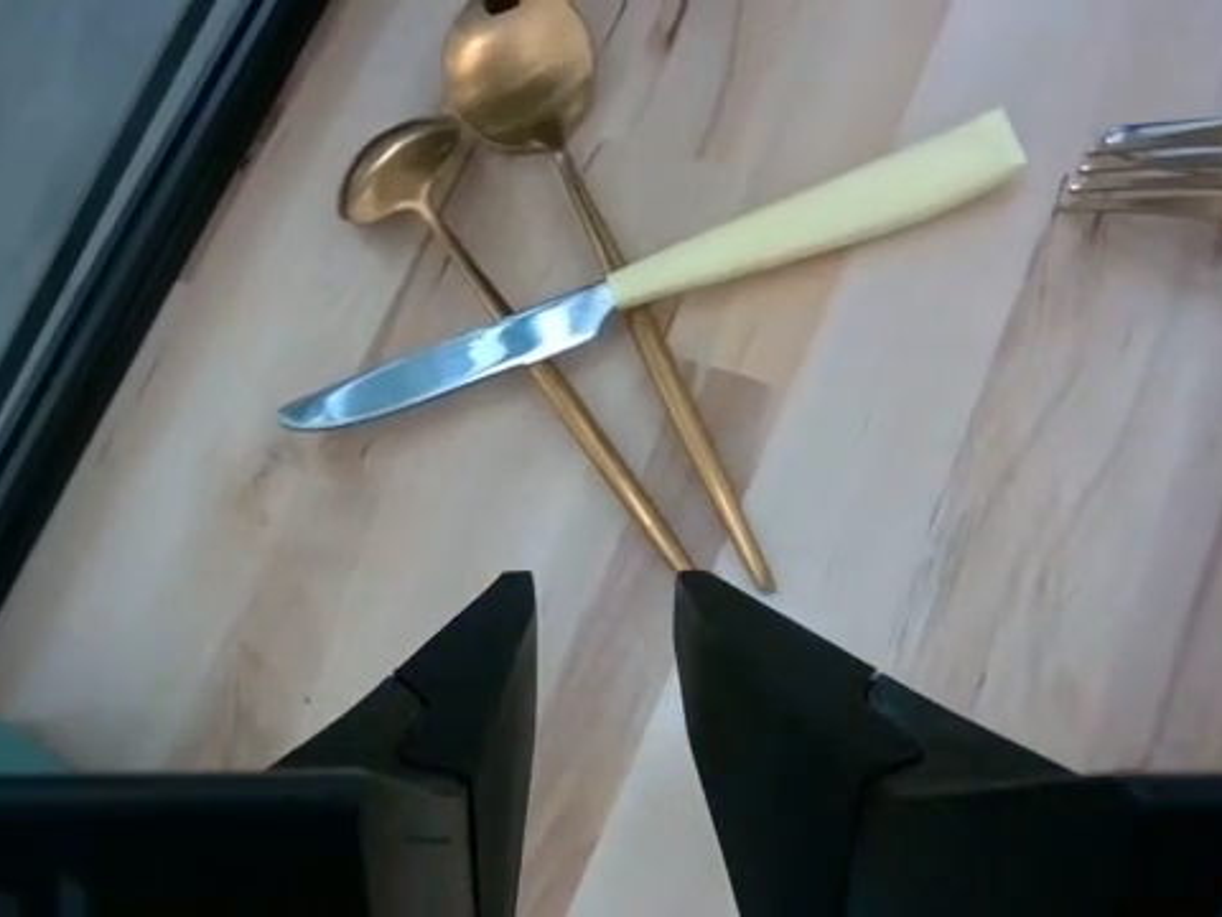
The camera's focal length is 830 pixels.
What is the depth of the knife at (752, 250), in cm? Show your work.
True size ≈ 21.1 cm
Opposite edges: (323, 429), (1016, 141)
Size in the image = √((1016 - 323)² + (429 - 141)²) = 750 px
Depth = focal length × true size / size in the image = 830 × 21.1 / 750 = 23.4 cm
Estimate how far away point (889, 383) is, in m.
0.21
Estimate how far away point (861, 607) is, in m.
0.20
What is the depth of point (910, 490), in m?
0.20
